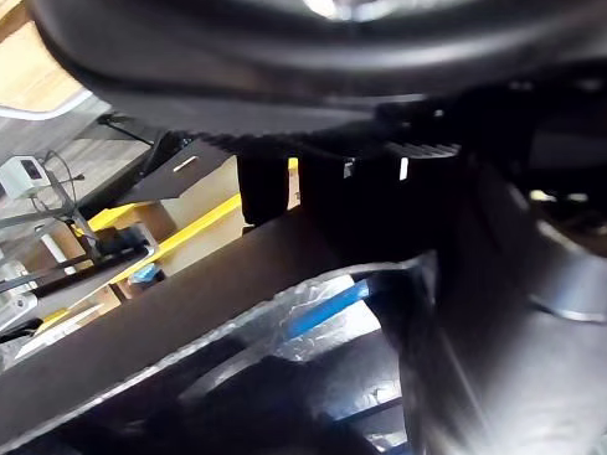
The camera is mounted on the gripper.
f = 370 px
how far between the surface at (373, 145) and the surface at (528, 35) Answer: 31 millimeters
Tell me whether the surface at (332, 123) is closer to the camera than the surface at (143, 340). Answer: Yes
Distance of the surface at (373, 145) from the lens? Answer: 75 millimeters
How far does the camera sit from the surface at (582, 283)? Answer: 38 millimeters
